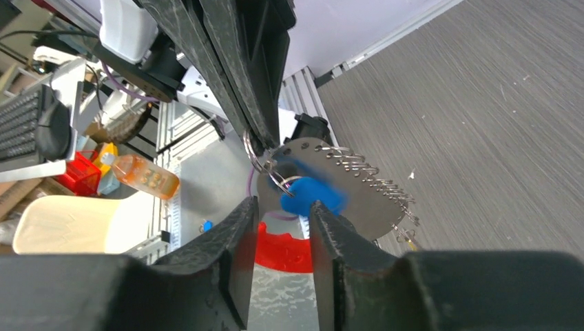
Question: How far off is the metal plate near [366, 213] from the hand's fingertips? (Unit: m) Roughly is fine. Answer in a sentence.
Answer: The metal plate near [366, 213] sits 0.05m from the gripper's fingertips.

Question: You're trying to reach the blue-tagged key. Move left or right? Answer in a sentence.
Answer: To bring the tool in line with the blue-tagged key, nudge it right.

